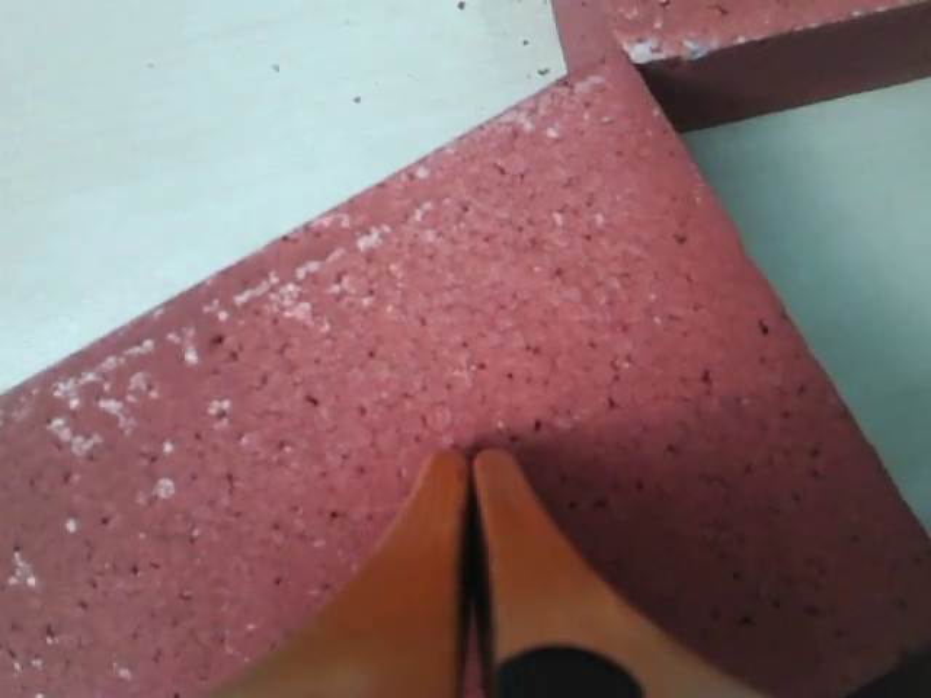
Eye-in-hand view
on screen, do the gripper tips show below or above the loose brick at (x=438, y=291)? below
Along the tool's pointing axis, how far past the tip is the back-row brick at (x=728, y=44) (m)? 0.045m
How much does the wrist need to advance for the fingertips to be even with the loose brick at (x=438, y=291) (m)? 0.019m
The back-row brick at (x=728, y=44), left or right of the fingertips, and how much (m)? 0.048m to the right
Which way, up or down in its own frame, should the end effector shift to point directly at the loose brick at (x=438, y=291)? up
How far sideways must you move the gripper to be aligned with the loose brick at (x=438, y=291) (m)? 0.006m to the left
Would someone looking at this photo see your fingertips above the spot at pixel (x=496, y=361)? no
